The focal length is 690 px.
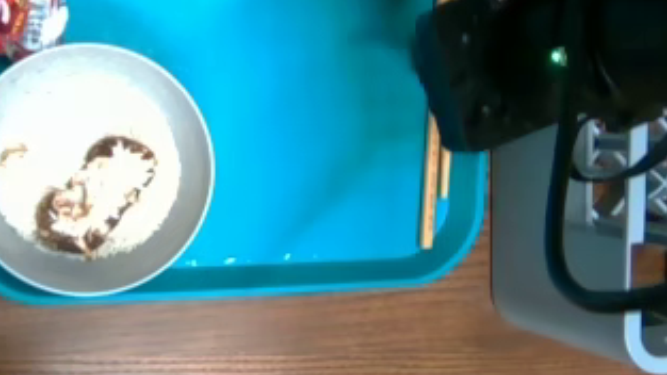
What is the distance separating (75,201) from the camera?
1.078 ft

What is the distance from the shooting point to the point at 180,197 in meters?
0.35

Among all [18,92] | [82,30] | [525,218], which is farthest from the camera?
[525,218]

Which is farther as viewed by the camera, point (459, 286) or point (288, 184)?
point (459, 286)

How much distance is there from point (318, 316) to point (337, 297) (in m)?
0.02

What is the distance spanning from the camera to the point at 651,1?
23.6cm

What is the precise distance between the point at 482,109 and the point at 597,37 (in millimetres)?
65

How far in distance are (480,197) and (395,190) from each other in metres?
0.05

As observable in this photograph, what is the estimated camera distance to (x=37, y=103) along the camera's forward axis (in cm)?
32.7

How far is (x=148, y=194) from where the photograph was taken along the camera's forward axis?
343mm

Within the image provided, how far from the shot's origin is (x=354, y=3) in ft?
1.33

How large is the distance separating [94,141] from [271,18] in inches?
4.80

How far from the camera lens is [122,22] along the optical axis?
355 millimetres

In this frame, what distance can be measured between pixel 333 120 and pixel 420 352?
156 mm

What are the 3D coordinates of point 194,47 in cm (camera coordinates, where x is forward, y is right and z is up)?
(37.2, -7.6, 7.6)

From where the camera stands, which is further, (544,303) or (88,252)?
(544,303)

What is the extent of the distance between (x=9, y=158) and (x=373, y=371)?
0.816ft

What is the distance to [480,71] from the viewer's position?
12.28 inches

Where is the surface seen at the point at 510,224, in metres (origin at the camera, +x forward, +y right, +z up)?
(0.425, 0.100, -0.022)

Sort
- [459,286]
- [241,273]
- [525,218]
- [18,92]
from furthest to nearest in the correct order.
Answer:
1. [459,286]
2. [525,218]
3. [241,273]
4. [18,92]

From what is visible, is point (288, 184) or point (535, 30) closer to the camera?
point (535, 30)

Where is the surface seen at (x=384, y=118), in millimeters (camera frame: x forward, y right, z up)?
(418, 28, 41)

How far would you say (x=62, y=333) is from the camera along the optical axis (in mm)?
358
